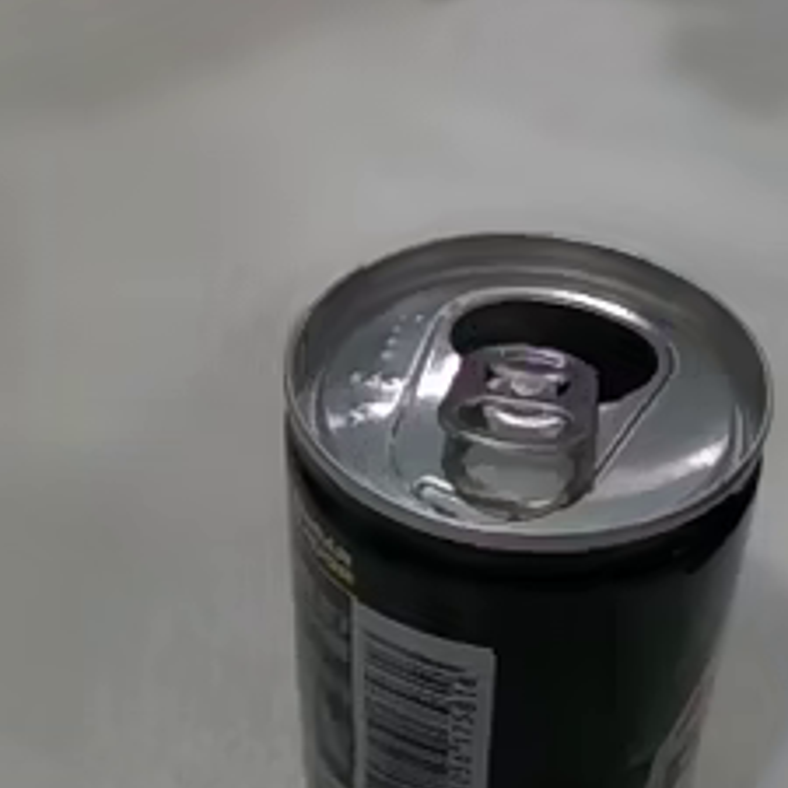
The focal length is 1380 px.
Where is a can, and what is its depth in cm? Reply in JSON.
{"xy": [520, 534], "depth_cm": 13.2}
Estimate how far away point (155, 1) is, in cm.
47.2
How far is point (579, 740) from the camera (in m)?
0.15
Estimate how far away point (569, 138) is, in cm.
40.8
